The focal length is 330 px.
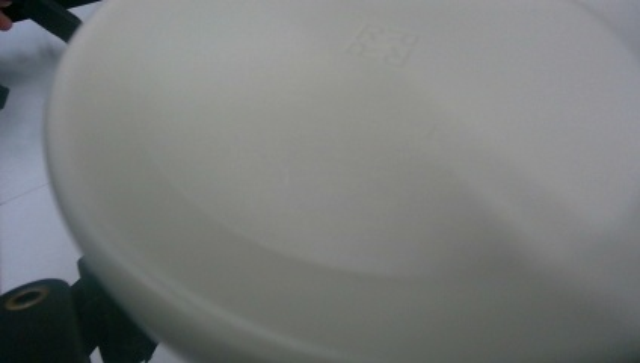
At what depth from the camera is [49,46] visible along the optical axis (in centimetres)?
31.5

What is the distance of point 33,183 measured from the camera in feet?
0.71

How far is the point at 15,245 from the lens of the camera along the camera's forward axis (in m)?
0.19

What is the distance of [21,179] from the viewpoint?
21.8 centimetres

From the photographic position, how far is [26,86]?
27.9 cm

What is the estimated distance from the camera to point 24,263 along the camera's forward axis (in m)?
0.18

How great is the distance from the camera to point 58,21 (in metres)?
0.27

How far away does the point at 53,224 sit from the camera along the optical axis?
0.20 meters

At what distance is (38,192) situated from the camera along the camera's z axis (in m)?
0.21
